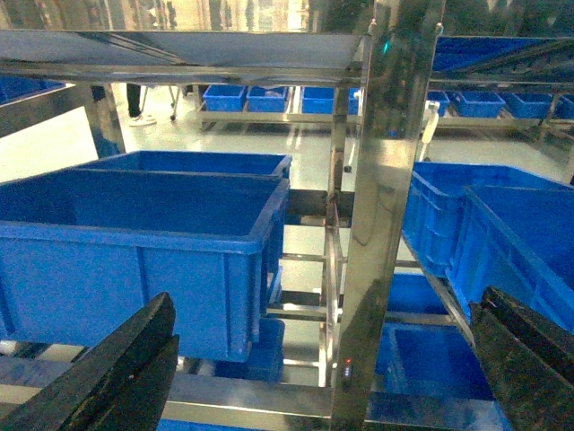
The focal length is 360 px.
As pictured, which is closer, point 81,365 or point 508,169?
point 81,365

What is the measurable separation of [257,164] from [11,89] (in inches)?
23.71

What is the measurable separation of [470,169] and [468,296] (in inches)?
23.78

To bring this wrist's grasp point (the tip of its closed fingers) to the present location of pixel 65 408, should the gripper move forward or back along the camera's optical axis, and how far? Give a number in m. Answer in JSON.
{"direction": "back", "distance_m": 0.035}

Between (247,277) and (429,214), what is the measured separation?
45.3cm

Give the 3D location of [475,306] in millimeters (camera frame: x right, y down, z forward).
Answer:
(52, 24, 105)

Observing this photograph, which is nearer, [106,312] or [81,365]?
[81,365]

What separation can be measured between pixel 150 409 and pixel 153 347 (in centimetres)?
1.5

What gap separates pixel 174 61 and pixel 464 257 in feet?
1.682

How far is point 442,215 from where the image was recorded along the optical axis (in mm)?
661

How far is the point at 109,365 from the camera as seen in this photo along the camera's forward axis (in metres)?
0.073

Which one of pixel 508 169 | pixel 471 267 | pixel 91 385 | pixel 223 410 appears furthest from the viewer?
pixel 508 169

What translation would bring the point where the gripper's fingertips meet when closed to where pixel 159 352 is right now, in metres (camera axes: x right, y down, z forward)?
(-0.043, 0.010, -0.010)

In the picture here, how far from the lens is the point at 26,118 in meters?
0.828

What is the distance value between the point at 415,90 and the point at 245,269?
263mm

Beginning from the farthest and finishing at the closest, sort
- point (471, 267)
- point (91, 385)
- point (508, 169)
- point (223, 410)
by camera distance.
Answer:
1. point (508, 169)
2. point (471, 267)
3. point (223, 410)
4. point (91, 385)

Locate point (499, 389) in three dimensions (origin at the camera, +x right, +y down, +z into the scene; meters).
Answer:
(0.050, 0.041, 0.090)

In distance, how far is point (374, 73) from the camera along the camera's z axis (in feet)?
0.711

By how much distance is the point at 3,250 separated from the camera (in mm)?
428

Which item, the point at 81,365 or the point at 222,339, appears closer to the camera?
the point at 81,365

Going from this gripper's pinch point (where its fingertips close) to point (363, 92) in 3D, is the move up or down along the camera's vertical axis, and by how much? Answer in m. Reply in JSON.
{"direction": "up", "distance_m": 0.120}

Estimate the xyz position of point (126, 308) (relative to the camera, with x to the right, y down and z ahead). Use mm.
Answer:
(-206, 103, 440)

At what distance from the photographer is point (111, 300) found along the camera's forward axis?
0.439m

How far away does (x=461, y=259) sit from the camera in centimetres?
58.8

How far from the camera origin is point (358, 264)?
28.6cm

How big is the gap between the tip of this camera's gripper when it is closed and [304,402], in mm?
356

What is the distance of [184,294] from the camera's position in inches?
16.65
